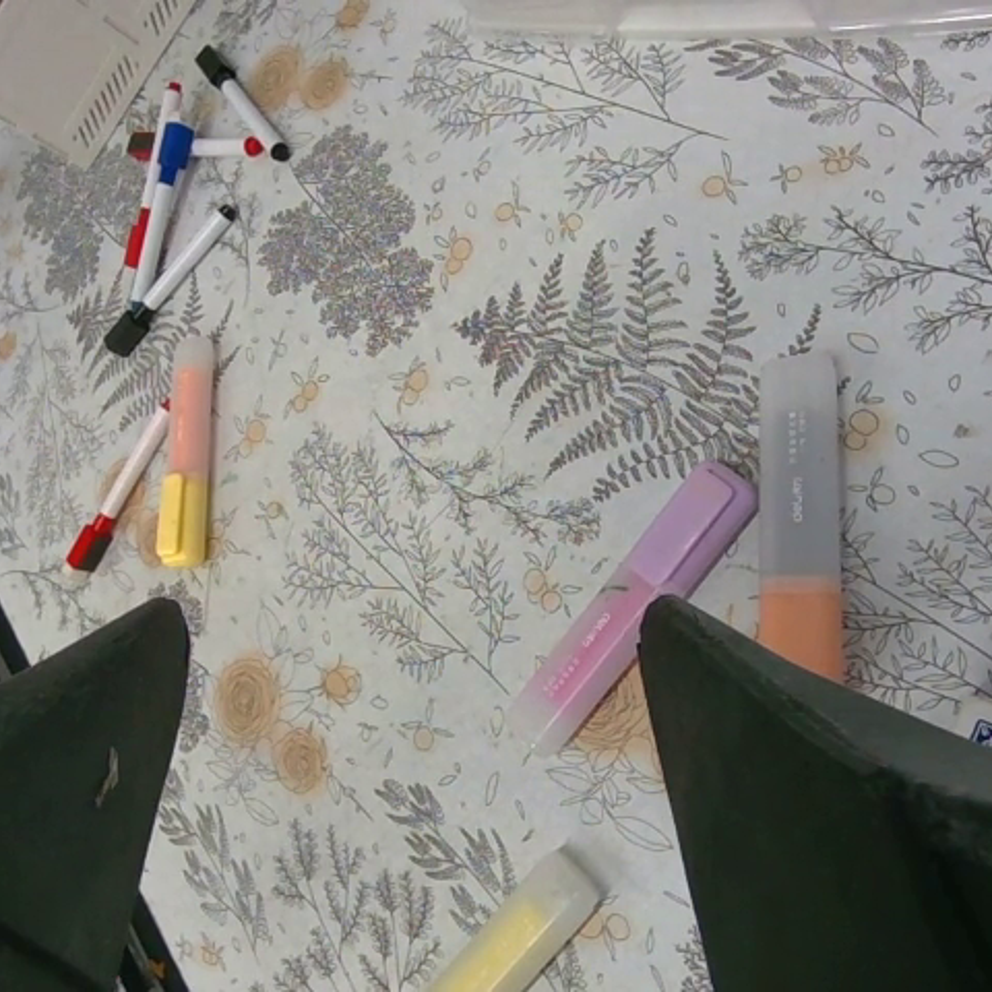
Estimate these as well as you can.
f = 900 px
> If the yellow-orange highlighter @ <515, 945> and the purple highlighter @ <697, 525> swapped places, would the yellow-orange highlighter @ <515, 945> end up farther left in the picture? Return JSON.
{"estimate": "no"}
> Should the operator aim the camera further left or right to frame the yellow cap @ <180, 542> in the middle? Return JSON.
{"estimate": "left"}
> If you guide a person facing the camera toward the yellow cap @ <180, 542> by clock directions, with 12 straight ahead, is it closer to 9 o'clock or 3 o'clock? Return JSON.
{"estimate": "3 o'clock"}
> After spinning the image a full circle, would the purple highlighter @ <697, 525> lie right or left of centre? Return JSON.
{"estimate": "right"}
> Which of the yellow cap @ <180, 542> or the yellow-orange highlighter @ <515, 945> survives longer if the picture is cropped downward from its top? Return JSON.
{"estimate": "the yellow-orange highlighter"}
